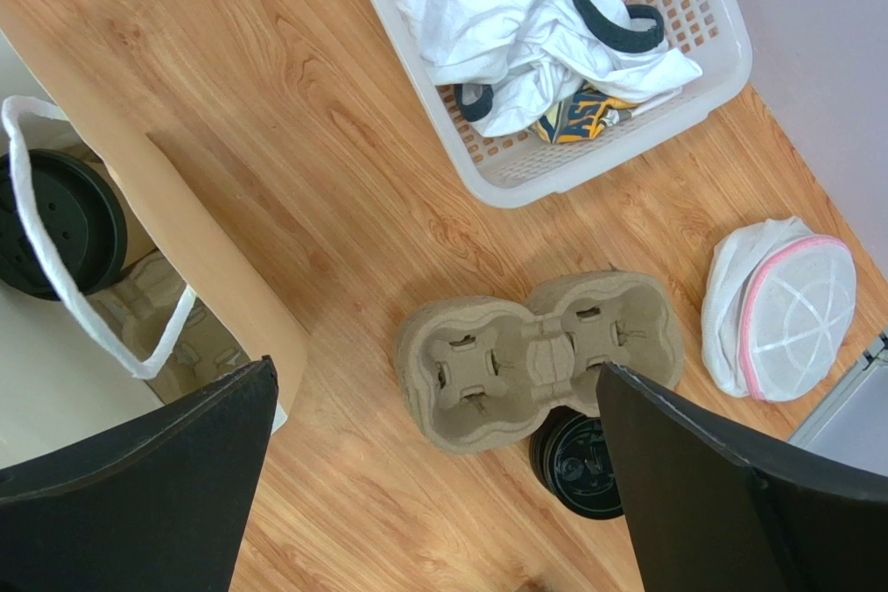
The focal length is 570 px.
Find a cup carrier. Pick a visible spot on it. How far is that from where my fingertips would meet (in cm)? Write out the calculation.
Where the fingertips would meet: at (437, 371), depth ≈ 14.9 cm
Cup carrier: at (541, 354), depth ≈ 41.6 cm
Forward = object depth − fingertip depth = 41.6 − 14.9 = 26.7 cm
Right of the fingertips ≈ 7.6 cm
Down from the fingertips ≈ 1.8 cm
Distance = √(forward² + right² + down²) = √(26.7² + 7.6² + 1.8²) = 27.8 cm
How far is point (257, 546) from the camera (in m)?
0.48
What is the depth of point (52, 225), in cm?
31.8
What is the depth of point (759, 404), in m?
0.59
